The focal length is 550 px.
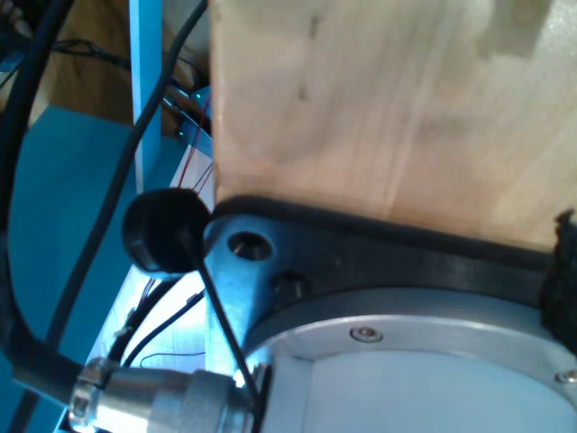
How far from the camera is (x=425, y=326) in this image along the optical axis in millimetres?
136

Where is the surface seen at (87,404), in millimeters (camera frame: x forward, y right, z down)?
(153, -55, 51)

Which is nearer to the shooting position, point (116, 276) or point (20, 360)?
point (20, 360)

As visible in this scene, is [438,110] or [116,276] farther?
[116,276]

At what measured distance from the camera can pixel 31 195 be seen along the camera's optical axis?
1.08 meters

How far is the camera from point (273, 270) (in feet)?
0.48

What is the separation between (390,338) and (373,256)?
0.91 inches

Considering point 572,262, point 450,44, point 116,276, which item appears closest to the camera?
point 450,44

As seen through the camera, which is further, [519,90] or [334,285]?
[334,285]

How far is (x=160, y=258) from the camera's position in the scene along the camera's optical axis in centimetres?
14.3

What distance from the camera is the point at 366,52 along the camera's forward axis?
0.10m

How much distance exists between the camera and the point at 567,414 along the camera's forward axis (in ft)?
0.47

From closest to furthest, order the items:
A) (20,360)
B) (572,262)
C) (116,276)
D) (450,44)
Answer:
(450,44) < (572,262) < (20,360) < (116,276)

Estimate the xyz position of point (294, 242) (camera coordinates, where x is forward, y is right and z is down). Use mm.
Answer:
(137, 2, 6)

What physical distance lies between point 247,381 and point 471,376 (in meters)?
0.06

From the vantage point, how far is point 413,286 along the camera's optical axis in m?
0.14

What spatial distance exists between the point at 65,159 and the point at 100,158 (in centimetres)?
6.9

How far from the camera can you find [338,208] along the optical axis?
13.4cm

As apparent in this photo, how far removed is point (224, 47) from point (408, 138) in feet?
0.14

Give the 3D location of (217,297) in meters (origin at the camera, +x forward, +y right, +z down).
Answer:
(0.148, -0.018, 0.021)

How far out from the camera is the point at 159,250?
0.14m

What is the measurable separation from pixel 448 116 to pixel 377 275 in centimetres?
4.7

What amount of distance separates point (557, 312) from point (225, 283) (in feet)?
0.28
